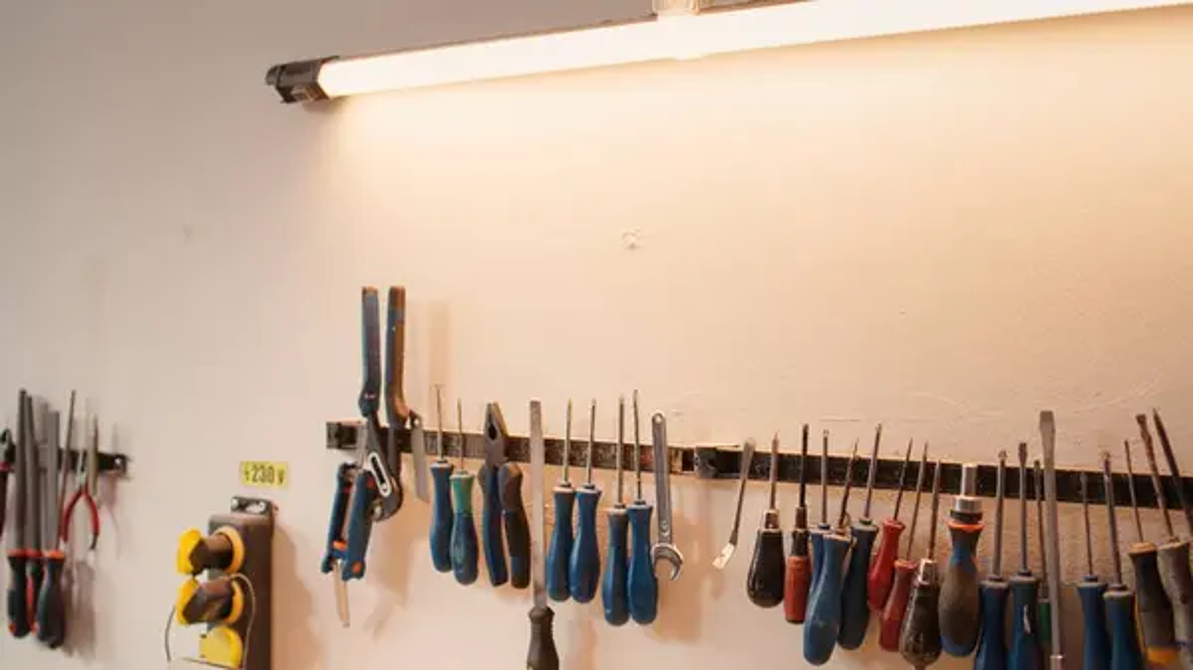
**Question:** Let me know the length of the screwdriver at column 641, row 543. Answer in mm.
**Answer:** ~220 millimeters.

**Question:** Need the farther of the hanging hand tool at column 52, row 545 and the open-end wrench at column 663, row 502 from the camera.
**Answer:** The hanging hand tool.

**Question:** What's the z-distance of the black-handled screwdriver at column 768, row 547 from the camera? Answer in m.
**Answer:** ~1.414 meters.

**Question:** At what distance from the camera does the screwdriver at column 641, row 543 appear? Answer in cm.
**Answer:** ~147.1 centimeters.

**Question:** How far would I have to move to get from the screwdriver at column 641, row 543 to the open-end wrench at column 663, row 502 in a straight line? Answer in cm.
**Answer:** ~4.5 centimeters.

